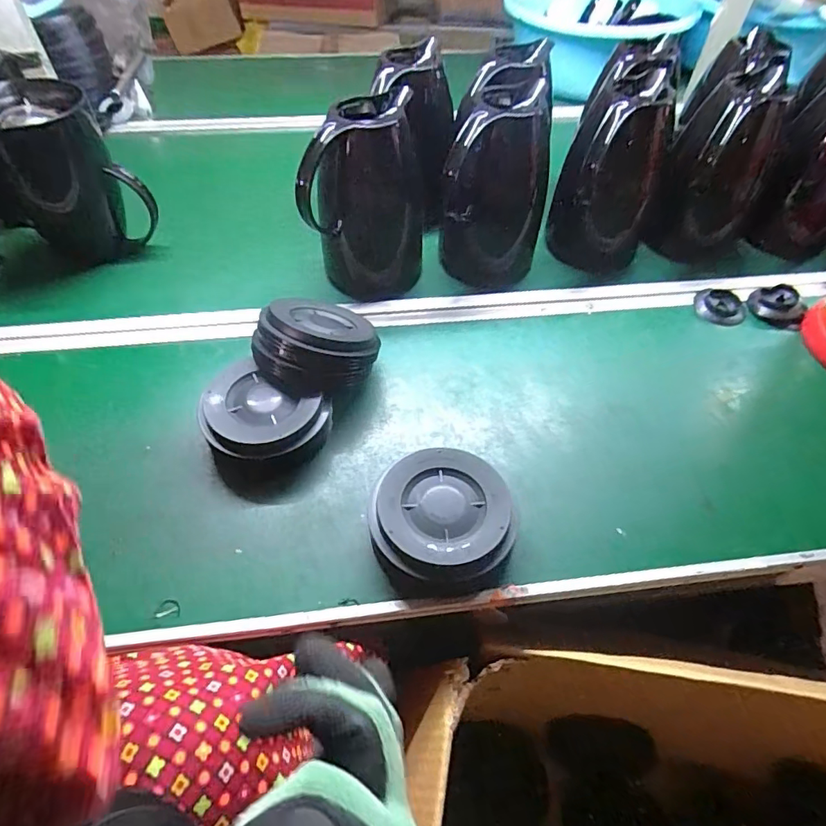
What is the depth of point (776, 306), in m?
0.62
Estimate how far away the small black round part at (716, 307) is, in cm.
63.5
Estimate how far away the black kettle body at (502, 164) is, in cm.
67.8
